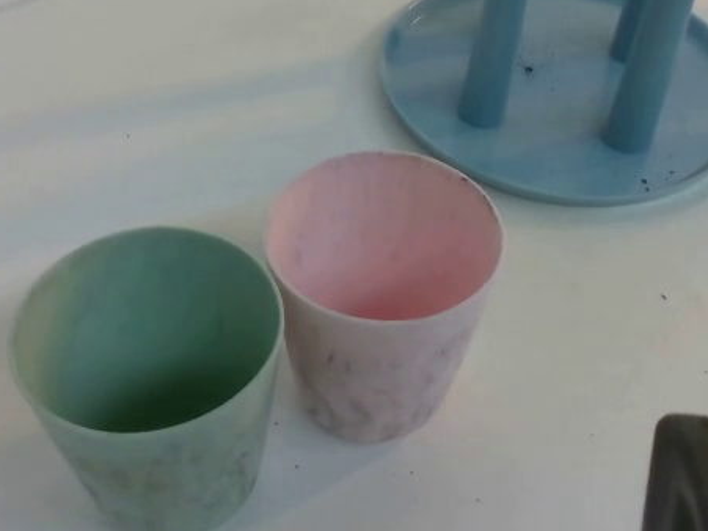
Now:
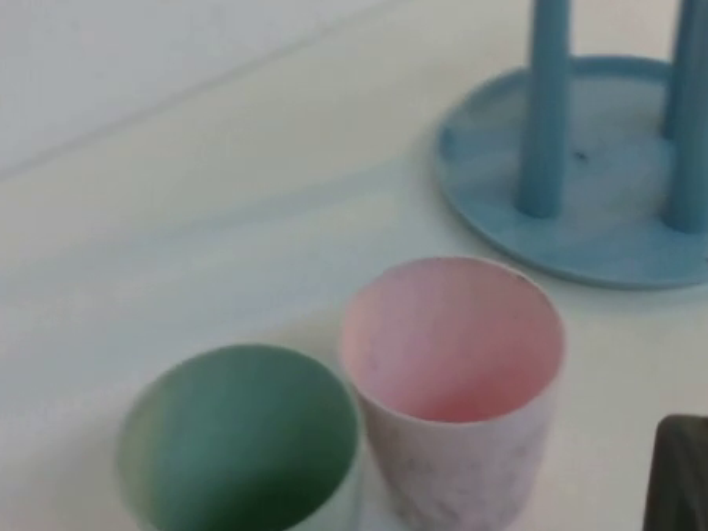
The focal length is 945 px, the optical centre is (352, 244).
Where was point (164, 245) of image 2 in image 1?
[84, 122]
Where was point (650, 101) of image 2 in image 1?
[605, 22]
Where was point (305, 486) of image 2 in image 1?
[217, 377]
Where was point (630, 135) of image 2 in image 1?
[579, 52]
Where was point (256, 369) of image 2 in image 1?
[174, 252]
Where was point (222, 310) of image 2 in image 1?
[142, 194]
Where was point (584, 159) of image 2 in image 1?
[532, 73]
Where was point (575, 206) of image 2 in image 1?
[518, 119]
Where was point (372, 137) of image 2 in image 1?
[316, 29]
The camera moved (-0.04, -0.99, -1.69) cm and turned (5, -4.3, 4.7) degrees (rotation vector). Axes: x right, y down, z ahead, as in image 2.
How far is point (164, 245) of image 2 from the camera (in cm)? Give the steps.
In image 1: (84, 122)
Lens distortion: small
Corrected for the turn = (84, 122) rotated by (-5, 4.3, -4.7) degrees = (155, 225)
Shift in y = 225 - 245 = -20 px
Pixels from centre = 225 - 244 = -19 px
Depth = (focal length × move down - pixels from centre × move ahead) / shift = (945 × (-0.99) - (-19) × (-1.69)) / (-20) = (-935.55 - 32.11) / (-20) = -967.66 / (-20) = 48.4 cm
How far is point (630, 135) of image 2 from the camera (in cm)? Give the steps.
In image 1: (579, 52)
Lens distortion: small
Corrected for the turn = (579, 52) rotated by (-5, 4.3, -4.7) degrees = (638, 113)
Shift in y = 113 - 135 = -22 px
Pixels from centre = 113 - 244 = -131 px
Depth = (focal length × move down - pixels from centre × move ahead) / shift = (945 × (-0.99) - (-131) × (-1.69)) / (-22) = (-935.55 - 221.39) / (-22) = -1156.94 / (-22) = 52.6 cm
